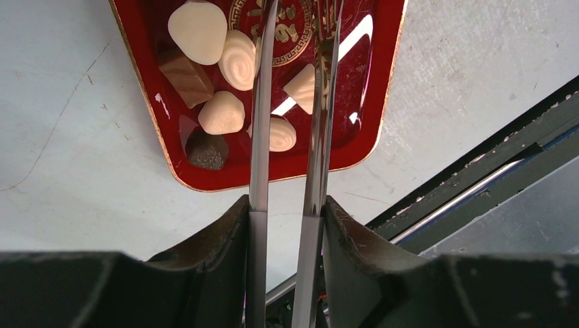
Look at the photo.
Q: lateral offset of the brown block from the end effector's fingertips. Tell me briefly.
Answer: About 0.063 meters left, I think.
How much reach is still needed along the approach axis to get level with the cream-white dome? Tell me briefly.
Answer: About 0.075 meters, forward only.
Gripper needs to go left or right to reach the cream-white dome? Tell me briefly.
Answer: From what I can see, left.
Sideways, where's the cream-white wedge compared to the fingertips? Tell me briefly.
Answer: 0.010 meters right to line up with the cream-white wedge.
